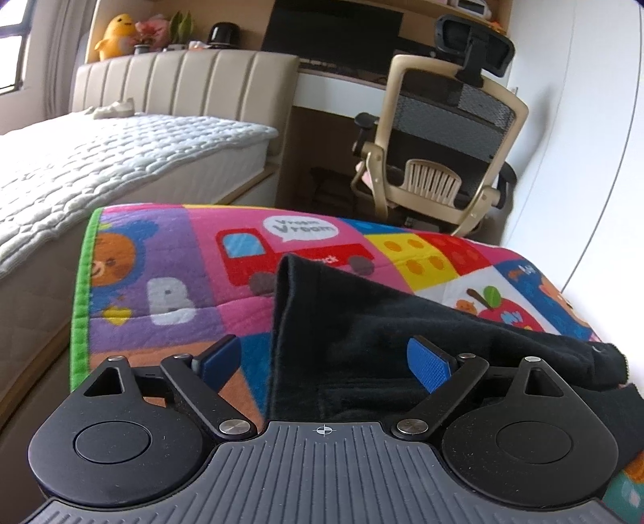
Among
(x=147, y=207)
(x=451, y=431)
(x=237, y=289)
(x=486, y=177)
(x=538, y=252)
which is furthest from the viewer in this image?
(x=486, y=177)

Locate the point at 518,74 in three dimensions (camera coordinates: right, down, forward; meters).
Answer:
(0.838, -0.804, 0.882)

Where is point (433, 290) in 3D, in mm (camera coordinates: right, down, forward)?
(122, 28, 311)

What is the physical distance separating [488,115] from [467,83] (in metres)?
0.142

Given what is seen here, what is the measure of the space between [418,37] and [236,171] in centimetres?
125.3

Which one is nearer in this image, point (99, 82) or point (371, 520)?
point (371, 520)

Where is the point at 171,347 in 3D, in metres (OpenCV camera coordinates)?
(-0.097, 0.053, 0.173)

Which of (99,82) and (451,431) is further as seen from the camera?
(99,82)

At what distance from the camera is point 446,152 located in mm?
887

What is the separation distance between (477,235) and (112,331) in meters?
1.262

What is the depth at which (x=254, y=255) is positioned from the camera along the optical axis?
270mm

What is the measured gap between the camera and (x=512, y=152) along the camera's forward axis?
3.064 ft

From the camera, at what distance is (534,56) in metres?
0.729

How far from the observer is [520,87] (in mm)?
872

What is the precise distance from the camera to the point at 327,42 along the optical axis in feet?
4.013

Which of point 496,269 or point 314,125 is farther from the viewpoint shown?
point 314,125

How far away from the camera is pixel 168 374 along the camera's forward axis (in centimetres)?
8.0

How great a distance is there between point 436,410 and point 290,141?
1.372 m

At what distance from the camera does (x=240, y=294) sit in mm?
232

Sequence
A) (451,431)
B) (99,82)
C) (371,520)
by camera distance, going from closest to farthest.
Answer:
(371,520), (451,431), (99,82)

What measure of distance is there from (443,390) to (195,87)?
139.2 centimetres

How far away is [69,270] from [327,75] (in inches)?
44.60

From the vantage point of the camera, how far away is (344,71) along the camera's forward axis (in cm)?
128.9
